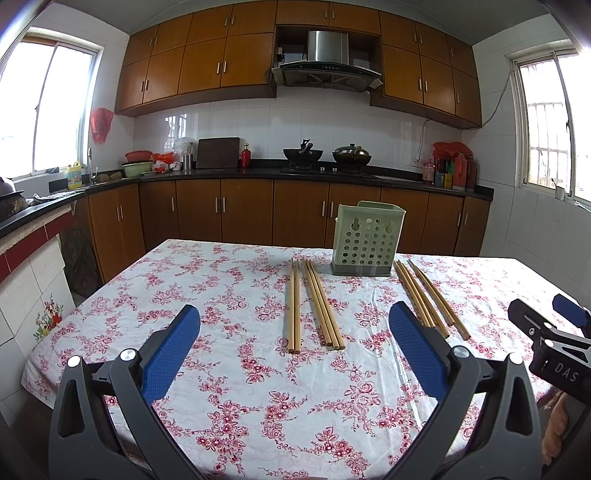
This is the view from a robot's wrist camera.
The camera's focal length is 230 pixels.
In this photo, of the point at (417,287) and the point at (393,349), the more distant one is the point at (417,287).
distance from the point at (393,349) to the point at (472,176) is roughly 7 feet
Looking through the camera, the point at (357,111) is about 6 feet away.
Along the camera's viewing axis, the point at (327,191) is 5 feet out.
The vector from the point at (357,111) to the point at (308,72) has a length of 2 feet.
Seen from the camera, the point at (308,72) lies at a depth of 5 feet.
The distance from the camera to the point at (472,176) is 5 feet.
